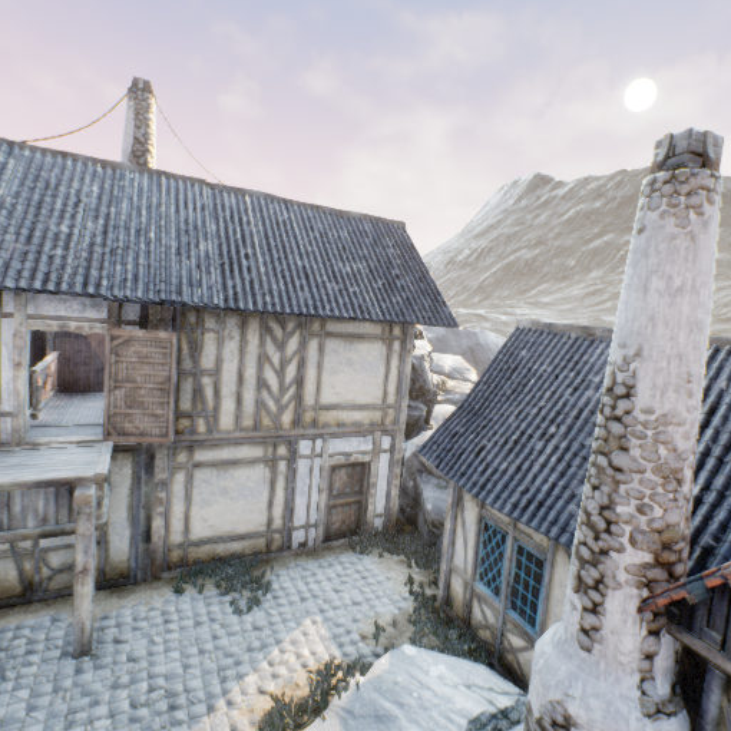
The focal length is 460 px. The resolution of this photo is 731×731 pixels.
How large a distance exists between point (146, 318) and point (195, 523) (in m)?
4.50

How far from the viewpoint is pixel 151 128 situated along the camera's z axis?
14.2m

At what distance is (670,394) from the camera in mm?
4395

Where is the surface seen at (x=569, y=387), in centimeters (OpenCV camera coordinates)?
(377, 40, 817)

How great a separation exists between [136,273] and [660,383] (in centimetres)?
887

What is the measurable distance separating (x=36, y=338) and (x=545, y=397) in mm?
13547

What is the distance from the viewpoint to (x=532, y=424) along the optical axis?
8173mm

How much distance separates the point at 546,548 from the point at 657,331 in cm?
416

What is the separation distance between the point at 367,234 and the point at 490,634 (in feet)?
33.6

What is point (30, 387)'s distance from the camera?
1358 centimetres

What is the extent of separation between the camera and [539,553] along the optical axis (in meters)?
7.21

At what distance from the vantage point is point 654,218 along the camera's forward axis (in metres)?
4.47

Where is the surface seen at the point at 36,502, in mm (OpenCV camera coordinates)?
(-4990, 2078, 7486)

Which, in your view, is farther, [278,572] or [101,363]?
[101,363]

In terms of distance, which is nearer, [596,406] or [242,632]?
[596,406]

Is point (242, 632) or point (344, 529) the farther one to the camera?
point (344, 529)

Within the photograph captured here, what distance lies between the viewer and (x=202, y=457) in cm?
1020

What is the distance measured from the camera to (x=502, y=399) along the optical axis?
9.21 metres

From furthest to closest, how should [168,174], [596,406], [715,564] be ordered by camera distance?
[168,174]
[596,406]
[715,564]

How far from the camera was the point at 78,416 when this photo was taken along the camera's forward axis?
1131 centimetres

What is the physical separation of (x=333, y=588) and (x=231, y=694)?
310 cm

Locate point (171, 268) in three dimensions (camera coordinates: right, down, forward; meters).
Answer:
(-3.84, -1.94, 9.42)

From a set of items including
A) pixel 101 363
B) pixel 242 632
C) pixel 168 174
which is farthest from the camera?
pixel 101 363
